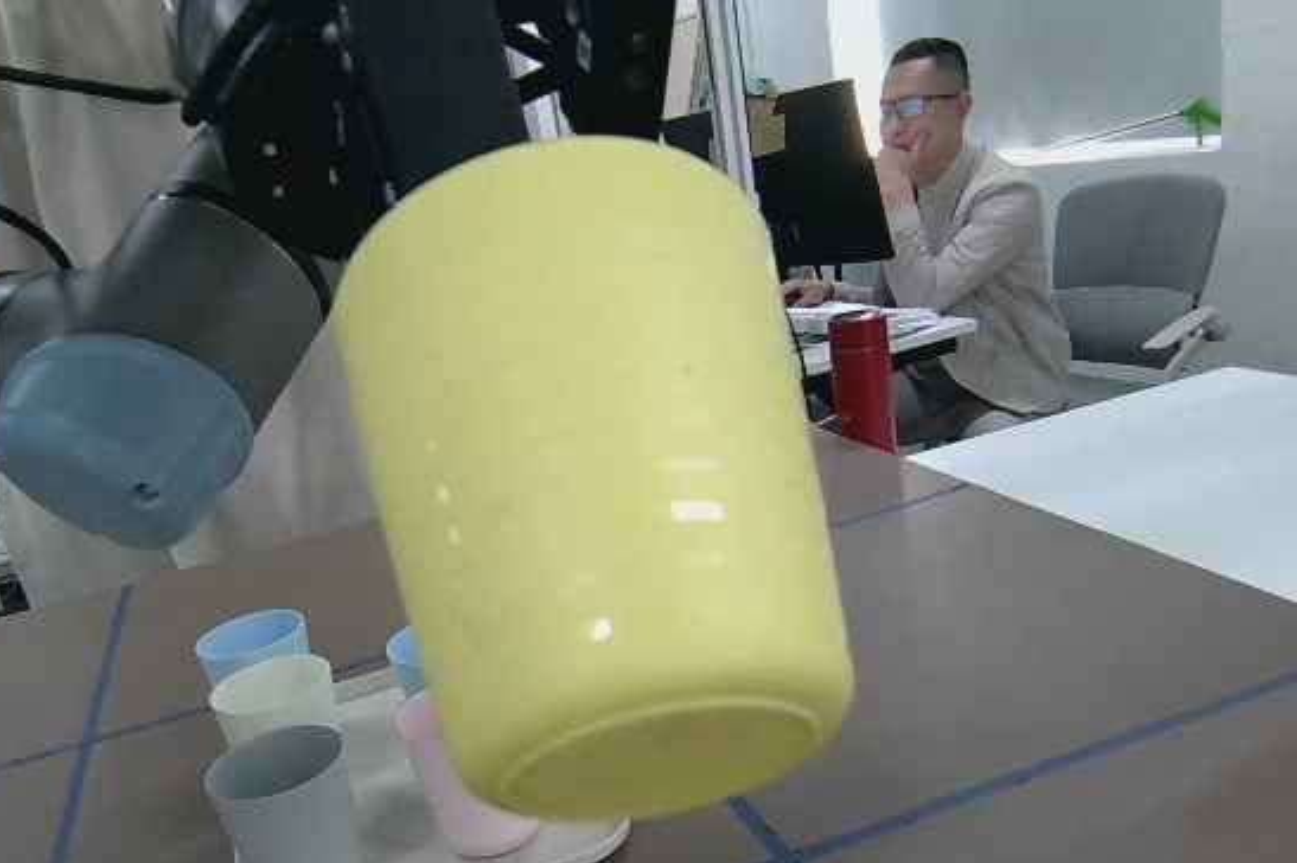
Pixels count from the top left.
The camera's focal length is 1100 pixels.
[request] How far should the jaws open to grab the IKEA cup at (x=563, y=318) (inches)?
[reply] My estimate is 2.7 in.
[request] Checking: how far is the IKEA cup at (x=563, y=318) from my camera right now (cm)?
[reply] Depth: 16.3 cm.
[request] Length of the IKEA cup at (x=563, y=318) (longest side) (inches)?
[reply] Approximately 4.4 in.
